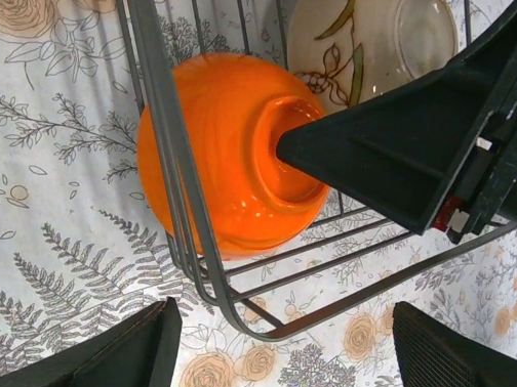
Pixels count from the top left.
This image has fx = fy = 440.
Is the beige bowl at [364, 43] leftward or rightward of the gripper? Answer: right
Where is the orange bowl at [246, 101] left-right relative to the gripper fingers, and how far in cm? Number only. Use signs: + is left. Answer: +1.8
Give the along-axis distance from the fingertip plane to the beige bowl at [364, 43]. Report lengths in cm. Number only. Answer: 16.6
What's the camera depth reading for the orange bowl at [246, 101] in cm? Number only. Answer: 20.5
